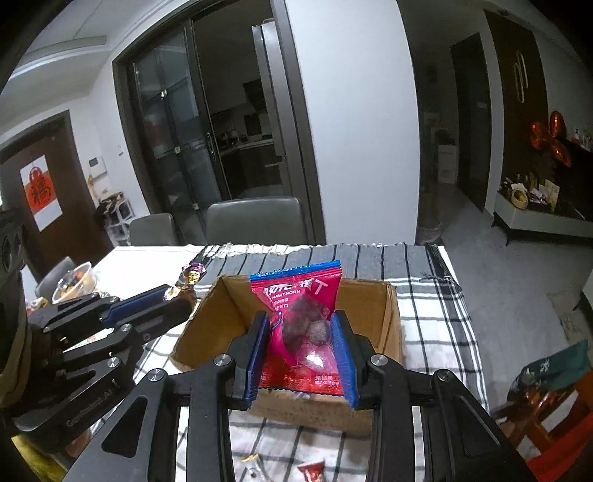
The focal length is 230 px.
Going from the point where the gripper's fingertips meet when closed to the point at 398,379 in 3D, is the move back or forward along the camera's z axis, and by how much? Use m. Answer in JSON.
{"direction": "back", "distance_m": 0.065}

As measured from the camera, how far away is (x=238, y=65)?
8.083 feet

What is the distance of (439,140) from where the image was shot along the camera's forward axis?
2.516 meters

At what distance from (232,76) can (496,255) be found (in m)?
4.010

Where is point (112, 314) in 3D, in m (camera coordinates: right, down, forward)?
(-0.121, 0.038, 0.108)

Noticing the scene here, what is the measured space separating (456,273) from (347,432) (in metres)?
1.540

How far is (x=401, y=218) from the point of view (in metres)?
1.277

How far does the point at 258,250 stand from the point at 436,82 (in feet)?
11.215

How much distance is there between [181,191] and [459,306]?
197.0 centimetres

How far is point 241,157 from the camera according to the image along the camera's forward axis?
10.675 ft

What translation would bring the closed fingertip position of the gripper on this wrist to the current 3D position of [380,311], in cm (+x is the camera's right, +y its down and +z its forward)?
(10.2, 3.5, 14.4)

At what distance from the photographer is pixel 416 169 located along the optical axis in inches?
42.56

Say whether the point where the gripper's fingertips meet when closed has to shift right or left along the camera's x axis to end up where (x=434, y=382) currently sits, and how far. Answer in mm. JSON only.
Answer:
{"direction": "right", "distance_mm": 45}

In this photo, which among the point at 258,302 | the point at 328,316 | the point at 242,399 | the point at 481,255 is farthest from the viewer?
the point at 481,255

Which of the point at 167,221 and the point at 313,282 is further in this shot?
the point at 167,221

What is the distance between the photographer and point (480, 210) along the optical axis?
6.536 feet

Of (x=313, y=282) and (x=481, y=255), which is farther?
(x=481, y=255)

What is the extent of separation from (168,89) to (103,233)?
1510 millimetres

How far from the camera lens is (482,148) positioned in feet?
5.680

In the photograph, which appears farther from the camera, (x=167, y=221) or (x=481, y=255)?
(x=481, y=255)

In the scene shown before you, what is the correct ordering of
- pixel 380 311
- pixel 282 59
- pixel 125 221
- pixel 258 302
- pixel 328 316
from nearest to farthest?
pixel 328 316, pixel 380 311, pixel 258 302, pixel 282 59, pixel 125 221

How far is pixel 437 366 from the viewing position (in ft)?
0.908

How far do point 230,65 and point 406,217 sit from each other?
3388 millimetres

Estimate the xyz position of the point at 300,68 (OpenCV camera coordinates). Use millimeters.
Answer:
(-1, -973, 899)

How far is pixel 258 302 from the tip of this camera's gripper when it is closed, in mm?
200

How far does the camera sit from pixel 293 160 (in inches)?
54.61

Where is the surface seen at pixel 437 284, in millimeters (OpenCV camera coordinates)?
(288, 62, 416)
